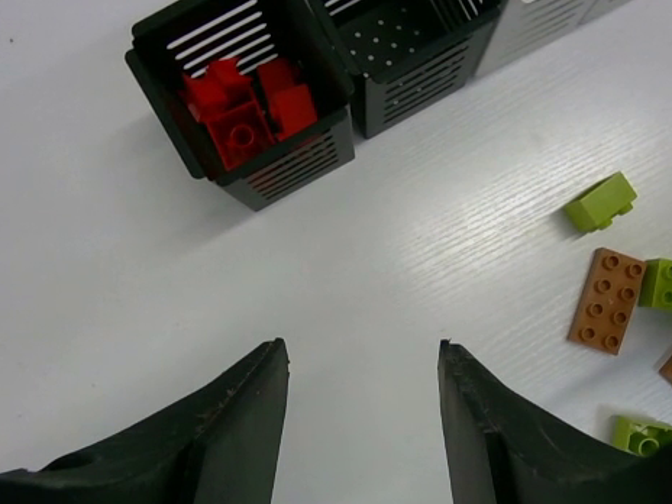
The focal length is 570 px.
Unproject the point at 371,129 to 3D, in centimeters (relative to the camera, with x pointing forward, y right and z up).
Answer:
(35.2, 2.2, 7.5)

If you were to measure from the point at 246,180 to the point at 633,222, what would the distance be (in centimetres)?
24.9

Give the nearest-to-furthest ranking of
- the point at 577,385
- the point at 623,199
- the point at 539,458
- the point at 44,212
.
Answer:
the point at 539,458 → the point at 623,199 → the point at 577,385 → the point at 44,212

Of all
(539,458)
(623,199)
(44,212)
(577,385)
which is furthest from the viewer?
(44,212)

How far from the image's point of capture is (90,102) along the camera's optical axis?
1.265ft

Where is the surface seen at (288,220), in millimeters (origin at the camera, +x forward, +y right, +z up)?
(371, -30, 20)

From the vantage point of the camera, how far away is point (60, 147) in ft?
1.261

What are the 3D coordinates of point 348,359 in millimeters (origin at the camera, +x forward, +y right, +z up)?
(362, 8, -69)

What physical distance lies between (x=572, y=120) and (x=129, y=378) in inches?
13.09

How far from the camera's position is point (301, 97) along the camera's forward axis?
0.310m

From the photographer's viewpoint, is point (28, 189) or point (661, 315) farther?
point (28, 189)

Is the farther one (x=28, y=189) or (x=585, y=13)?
(x=28, y=189)

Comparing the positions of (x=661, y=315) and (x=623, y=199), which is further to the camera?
(x=661, y=315)

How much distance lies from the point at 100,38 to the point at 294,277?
0.200m

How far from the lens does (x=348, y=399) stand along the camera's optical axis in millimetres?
360

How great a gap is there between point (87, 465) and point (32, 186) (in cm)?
35.6

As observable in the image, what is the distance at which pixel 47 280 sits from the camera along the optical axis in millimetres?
378

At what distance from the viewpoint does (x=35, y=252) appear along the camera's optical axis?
1.246ft

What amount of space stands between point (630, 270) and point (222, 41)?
0.276 m

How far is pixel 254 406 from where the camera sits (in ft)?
0.372

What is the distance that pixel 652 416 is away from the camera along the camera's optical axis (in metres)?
0.347

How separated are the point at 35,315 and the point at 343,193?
0.212 meters

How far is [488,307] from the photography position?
0.359 m
